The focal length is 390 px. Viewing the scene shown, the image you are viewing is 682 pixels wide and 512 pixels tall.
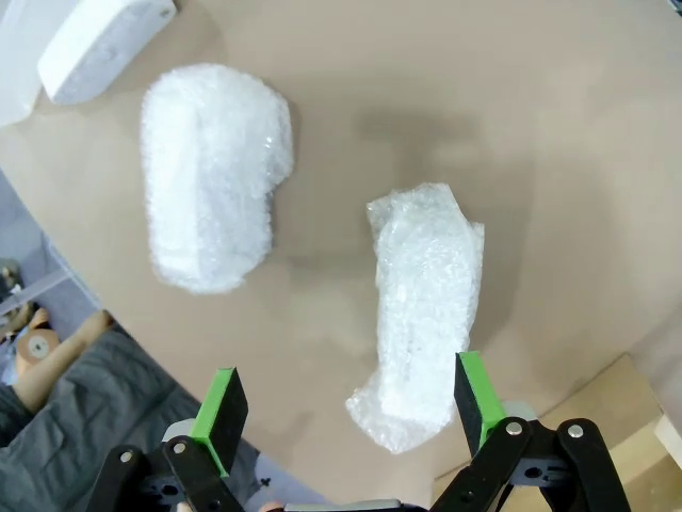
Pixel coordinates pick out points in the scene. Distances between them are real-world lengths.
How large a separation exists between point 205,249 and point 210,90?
3.95 inches

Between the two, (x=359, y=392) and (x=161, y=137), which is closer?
(x=161, y=137)

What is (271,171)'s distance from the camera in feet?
0.851

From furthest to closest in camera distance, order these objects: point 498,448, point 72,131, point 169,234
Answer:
1. point 72,131
2. point 169,234
3. point 498,448

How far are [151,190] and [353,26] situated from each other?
183 millimetres

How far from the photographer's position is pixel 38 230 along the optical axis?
1.756m

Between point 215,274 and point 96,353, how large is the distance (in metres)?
0.395

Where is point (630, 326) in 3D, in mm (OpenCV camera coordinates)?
(242, 55, 261)

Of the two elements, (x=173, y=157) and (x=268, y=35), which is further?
(x=268, y=35)

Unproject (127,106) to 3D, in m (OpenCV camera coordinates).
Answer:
(-0.207, -0.149, 0.309)

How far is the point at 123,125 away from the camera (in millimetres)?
317

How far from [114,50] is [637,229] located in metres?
0.451

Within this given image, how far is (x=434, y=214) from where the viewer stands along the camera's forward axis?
7.70 inches

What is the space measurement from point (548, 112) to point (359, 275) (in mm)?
190

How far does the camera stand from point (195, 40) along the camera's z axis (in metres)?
0.273

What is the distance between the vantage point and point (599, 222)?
0.803ft

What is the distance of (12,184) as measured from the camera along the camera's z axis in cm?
39.2

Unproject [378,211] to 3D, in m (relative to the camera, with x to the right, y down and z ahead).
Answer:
(0.024, -0.034, 0.260)

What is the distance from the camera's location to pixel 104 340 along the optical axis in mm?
520

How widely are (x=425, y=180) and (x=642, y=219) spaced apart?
0.575 feet

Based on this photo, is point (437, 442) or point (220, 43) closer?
point (220, 43)

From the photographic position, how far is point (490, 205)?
0.264m

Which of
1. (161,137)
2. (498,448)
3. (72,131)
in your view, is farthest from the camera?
(72,131)
